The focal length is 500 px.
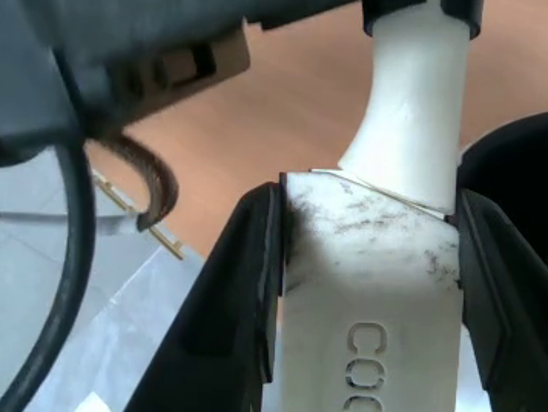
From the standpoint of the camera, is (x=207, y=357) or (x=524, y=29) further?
(x=524, y=29)

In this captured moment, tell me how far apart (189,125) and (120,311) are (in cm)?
101.9

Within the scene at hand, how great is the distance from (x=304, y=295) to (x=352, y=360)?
19 mm

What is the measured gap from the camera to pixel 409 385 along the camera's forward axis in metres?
0.117

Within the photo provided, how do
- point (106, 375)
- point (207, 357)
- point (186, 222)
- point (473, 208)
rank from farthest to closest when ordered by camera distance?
point (106, 375)
point (186, 222)
point (473, 208)
point (207, 357)

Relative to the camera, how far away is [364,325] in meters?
0.115

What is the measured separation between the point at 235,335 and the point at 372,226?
0.148 ft

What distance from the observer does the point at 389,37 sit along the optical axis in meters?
0.110

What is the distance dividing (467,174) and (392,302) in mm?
148

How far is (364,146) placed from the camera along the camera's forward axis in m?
0.117

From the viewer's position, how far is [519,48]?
0.534 meters

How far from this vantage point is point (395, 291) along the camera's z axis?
113 millimetres

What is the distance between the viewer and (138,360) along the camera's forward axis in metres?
1.403

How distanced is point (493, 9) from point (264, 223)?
582mm

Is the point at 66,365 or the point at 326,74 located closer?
the point at 326,74

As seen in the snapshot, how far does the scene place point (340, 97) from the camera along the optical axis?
56.9 centimetres

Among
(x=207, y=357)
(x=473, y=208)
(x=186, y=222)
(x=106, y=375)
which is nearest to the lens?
(x=207, y=357)

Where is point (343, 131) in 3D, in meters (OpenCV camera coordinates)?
(0.076, -0.081, 0.540)

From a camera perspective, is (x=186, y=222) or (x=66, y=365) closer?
(x=186, y=222)

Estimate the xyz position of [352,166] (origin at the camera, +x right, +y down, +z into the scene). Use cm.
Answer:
(1.9, -0.9, 11.8)

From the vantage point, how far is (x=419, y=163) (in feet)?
0.367

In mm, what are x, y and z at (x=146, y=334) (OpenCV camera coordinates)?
(-352, 360, 1441)

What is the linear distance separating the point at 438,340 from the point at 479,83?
0.477m
